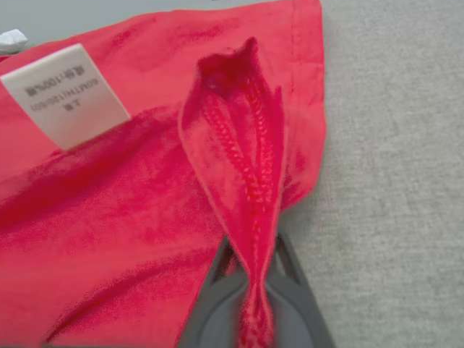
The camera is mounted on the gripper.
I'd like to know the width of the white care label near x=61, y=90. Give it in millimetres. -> In reality, the white care label near x=61, y=90 is 33 millimetres wide.
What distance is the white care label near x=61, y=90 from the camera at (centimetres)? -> The range from the camera to the white care label near x=61, y=90 is 14 centimetres.
